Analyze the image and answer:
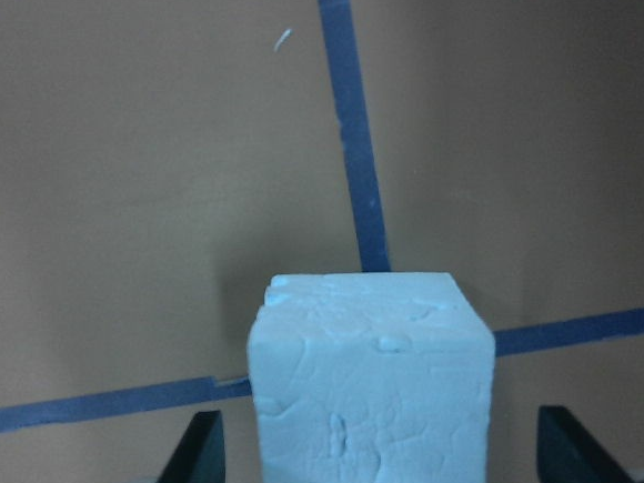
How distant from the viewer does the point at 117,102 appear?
17.0cm

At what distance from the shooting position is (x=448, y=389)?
0.397 ft

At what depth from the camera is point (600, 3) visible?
159 millimetres

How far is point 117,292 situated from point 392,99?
116mm

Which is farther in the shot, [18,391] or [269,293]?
[18,391]

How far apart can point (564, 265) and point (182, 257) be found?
5.21 inches

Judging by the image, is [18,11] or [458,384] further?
[18,11]

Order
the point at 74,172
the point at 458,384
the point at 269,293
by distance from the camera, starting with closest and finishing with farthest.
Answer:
the point at 458,384, the point at 269,293, the point at 74,172

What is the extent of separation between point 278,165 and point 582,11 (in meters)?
0.109

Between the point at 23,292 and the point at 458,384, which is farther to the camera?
the point at 23,292

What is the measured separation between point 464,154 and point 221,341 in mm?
107

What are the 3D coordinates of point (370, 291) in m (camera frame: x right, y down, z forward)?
(0.014, 0.015, 0.153)

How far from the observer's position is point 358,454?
0.126 meters

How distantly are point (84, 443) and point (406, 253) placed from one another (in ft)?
0.457

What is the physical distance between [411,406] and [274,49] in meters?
0.115

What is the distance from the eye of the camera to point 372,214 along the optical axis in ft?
0.573

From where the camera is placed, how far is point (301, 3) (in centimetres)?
16.2

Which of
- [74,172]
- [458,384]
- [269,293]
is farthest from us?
[74,172]

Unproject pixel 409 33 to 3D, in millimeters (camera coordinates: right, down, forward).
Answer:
(28, -66, 162)

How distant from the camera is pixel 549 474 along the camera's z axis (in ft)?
0.449

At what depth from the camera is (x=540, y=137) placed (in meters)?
0.168

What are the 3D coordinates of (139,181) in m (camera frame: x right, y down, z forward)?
(-0.061, -0.020, 0.175)

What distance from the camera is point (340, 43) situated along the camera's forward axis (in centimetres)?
16.4
